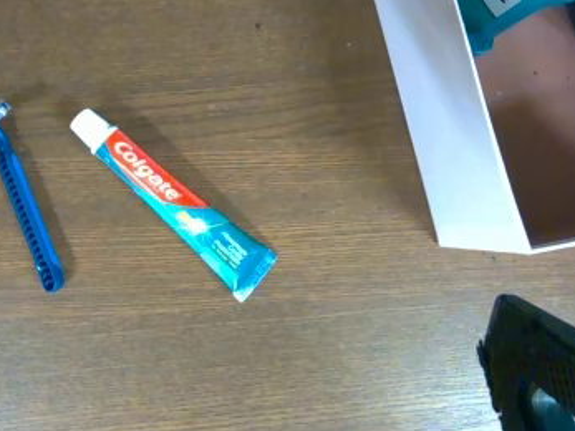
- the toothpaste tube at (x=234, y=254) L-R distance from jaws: 0.3 centimeters right
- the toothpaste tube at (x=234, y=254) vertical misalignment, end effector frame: 12.8 centimeters down
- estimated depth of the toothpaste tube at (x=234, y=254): 31.5 centimeters
